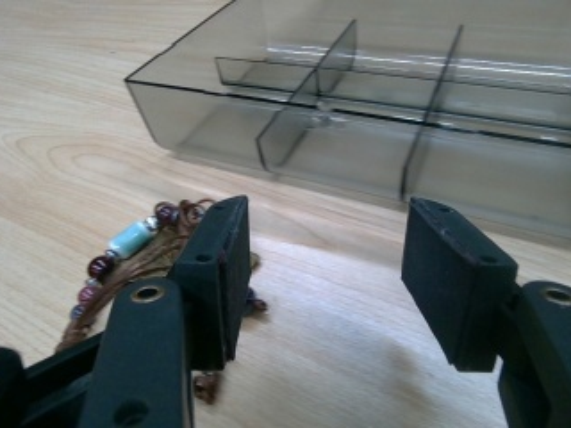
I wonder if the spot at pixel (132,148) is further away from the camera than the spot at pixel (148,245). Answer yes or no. yes
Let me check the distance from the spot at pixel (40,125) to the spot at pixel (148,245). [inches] approx. 5.8 inches
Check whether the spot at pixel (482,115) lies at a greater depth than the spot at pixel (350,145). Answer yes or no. yes
